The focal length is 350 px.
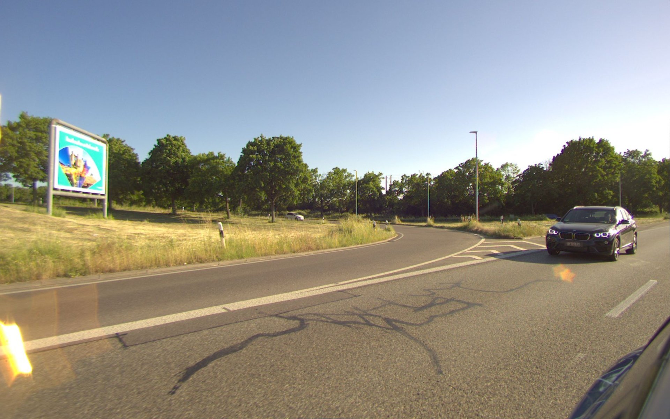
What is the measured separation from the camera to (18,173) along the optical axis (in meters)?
55.7

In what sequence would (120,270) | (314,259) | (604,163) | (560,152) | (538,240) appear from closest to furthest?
(120,270), (314,259), (538,240), (604,163), (560,152)

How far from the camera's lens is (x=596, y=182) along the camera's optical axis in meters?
70.4

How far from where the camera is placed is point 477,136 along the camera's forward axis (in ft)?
104

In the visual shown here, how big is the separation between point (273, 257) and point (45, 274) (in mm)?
5724

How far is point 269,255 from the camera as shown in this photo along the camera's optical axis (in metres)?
11.6

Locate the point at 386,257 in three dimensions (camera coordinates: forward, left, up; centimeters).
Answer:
(1051, -171, -153)

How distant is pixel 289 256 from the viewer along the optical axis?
1147 cm

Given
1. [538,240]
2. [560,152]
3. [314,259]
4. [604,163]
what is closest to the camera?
[314,259]

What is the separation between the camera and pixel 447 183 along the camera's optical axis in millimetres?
74623

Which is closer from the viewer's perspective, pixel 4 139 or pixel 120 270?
pixel 120 270

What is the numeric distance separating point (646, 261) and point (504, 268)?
16.4 ft

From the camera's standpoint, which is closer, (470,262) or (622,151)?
(470,262)

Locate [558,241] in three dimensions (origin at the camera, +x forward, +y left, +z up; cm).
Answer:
(1108, -731, -111)

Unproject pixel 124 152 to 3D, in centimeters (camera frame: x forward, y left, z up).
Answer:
(6429, 3829, 952)

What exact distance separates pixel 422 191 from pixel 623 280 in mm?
67945

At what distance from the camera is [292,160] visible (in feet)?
176

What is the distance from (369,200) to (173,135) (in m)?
42.5

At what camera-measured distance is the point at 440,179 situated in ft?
249

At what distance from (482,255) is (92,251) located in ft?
35.1

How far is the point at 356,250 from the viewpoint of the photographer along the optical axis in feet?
43.7

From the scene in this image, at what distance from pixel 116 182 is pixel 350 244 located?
188ft

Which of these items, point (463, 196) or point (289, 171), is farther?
point (463, 196)
